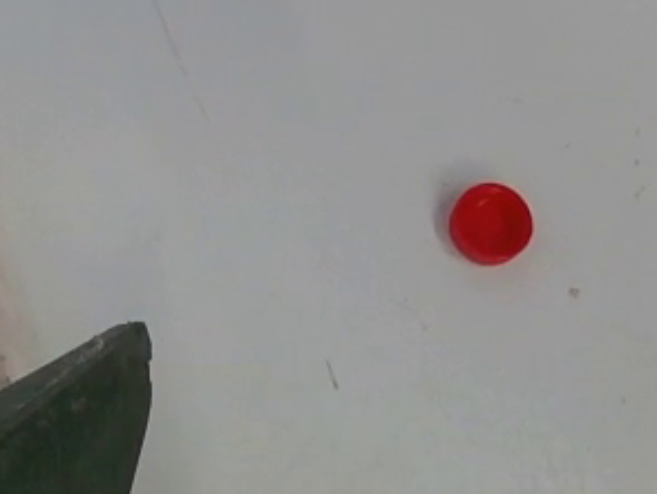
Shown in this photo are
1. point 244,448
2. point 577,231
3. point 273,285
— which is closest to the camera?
point 244,448

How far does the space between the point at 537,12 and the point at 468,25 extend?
36mm

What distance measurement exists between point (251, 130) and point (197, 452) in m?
0.123

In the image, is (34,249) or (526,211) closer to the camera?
(34,249)

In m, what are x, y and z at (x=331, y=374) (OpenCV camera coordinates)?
(0.002, 0.045, 0.313)

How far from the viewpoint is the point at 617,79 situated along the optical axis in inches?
15.10

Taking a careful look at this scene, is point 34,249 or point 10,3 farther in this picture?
point 10,3

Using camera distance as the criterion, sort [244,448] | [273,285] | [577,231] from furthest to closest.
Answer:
[577,231] → [273,285] → [244,448]

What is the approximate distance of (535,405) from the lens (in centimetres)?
32.3

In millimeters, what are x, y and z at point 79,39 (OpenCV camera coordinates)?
(-94, -79, 343)

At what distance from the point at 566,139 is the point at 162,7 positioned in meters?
0.175

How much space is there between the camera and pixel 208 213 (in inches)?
12.87

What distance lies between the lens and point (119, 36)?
34.6 cm

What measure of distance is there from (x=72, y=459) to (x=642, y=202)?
0.297m

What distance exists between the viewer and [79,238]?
1.035 ft

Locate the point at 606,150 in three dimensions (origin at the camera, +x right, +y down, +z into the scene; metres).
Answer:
(0.121, -0.042, 0.369)

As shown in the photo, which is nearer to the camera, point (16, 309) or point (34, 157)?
point (16, 309)

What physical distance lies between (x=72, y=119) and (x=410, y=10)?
0.147 m

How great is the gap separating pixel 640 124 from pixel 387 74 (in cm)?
11.6

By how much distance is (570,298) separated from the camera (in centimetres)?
34.1

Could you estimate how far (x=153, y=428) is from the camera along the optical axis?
11.68 inches

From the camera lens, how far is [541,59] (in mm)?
379

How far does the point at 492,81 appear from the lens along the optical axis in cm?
37.1
